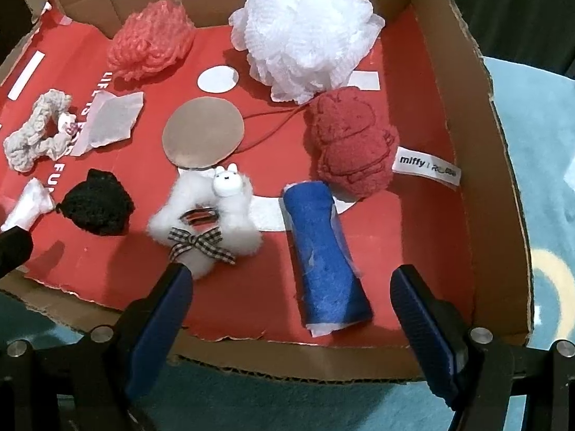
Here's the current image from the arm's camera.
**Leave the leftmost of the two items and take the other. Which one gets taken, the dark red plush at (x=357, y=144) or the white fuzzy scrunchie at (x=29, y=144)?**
The dark red plush

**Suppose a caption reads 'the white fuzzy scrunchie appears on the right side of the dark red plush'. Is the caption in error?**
Yes

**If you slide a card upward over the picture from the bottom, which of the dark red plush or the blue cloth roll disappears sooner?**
The blue cloth roll

